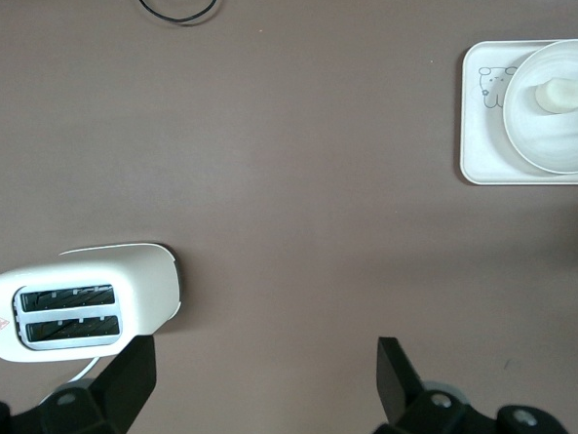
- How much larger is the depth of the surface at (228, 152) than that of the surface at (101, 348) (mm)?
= 122
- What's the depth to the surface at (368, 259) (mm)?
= 621
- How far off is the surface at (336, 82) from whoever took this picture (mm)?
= 604
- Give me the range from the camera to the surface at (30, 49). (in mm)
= 620
